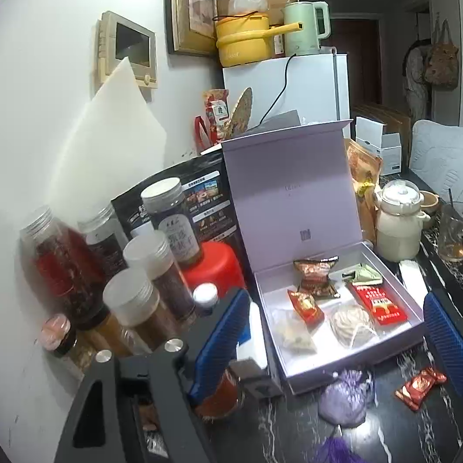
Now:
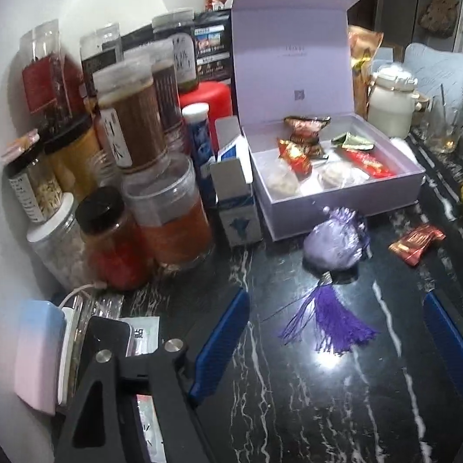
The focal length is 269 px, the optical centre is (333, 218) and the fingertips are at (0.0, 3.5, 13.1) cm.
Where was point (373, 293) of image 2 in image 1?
[377, 437]
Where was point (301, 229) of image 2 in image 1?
[316, 383]
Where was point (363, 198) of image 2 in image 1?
[370, 355]
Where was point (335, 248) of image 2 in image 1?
[344, 410]
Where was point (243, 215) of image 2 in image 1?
[264, 384]
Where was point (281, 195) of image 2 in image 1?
[296, 351]
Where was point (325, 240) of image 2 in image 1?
[335, 403]
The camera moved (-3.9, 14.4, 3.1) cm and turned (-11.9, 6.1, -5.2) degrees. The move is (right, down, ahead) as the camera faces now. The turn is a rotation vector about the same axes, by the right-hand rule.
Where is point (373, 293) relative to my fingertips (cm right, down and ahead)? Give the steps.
Same point in image 1: (377, 437)
Lens distortion: too large to triangulate
Depth ≈ 27.9 cm
Right of the camera ≈ 4.3 cm
Down from the camera ≈ 8.1 cm
Offset = (right, down, depth) - fingertips = (4.3, 8.1, 27.9) - (0.0, 3.5, 13.1) = (4.3, 4.6, 14.8) cm
Would closing now pinch that exact spot? no
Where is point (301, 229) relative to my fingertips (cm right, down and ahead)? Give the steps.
Same point in image 1: (316, 383)
Lens distortion: too large to triangulate
Depth ≈ 32.8 cm
Right of the camera = (x - centre x) × depth / focal length = (301 - 333) × 32.8 / 269 = -3.9 cm
Down from the camera = (y - centre y) × depth / focal length = (229 - 218) × 32.8 / 269 = 1.3 cm
Offset = (right, down, depth) - fingertips = (-3.9, 1.3, 32.8) - (0.0, 3.5, 13.1) = (-3.9, -2.2, 19.7) cm
Would closing now pinch that exact spot? no
